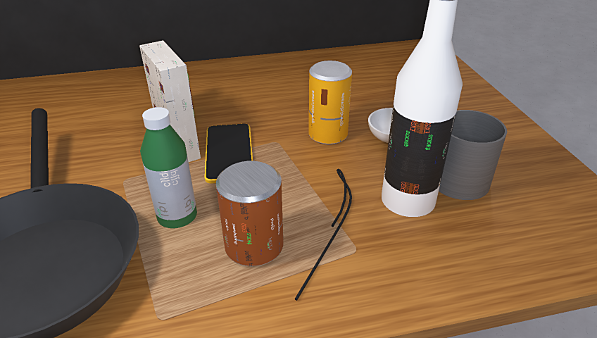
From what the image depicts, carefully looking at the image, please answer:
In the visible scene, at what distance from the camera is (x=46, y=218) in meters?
0.641

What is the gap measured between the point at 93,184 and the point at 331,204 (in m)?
0.351

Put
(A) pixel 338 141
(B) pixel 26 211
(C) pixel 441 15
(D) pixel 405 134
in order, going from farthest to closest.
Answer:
(A) pixel 338 141 > (B) pixel 26 211 > (D) pixel 405 134 > (C) pixel 441 15

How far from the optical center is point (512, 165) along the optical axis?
74.6 centimetres

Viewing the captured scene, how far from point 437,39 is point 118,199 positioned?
43.4cm

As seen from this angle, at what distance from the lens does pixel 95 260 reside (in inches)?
23.11

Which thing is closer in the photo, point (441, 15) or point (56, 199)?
point (441, 15)

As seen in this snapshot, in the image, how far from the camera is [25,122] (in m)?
0.849

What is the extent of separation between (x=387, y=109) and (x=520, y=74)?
182.7 cm

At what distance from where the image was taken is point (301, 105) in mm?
895

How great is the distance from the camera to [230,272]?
57.6 centimetres

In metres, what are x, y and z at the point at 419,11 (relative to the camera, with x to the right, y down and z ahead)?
(0.278, -0.361, 1.101)

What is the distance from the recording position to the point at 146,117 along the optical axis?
0.554 m

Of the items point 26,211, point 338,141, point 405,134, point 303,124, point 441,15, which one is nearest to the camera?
point 441,15

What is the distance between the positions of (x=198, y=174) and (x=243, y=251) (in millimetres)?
205

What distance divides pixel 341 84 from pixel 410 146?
7.25 inches

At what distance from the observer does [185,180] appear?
1.985 ft

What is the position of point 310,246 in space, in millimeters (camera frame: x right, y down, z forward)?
(15, 98, 608)

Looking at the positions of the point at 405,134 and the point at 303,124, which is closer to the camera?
the point at 405,134

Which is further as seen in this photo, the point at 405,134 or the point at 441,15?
the point at 405,134

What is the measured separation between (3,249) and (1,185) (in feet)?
0.488

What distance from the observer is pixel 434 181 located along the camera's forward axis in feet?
2.045

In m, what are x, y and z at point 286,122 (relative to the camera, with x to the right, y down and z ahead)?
(-0.022, -0.081, 0.846)
